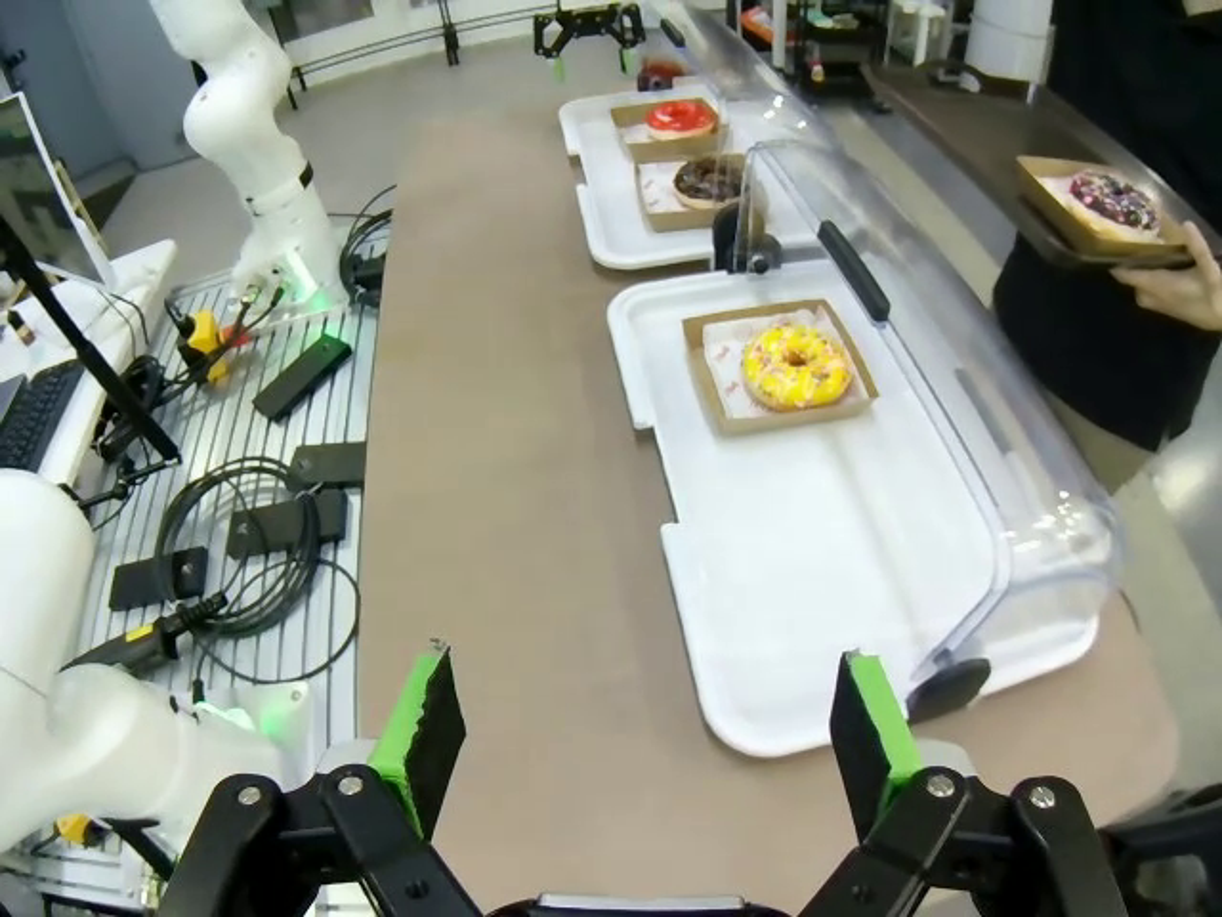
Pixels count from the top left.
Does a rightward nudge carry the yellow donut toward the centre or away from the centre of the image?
Away from the centre
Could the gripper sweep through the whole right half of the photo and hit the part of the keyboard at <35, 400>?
No
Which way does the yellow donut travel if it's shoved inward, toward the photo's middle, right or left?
Left
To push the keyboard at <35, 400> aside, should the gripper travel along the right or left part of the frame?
Left
